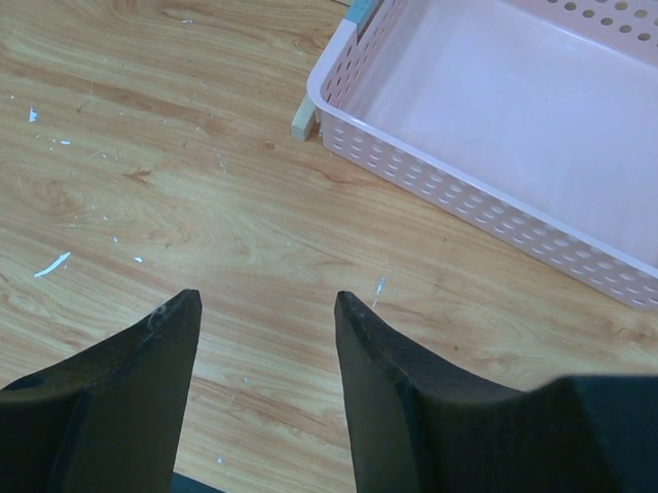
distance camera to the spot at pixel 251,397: 324 millimeters
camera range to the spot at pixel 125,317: 330 millimeters
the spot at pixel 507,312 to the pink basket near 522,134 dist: 143 millimeters
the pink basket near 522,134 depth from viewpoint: 368 millimeters
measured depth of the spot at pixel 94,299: 332 millimeters
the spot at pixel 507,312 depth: 343 millimeters
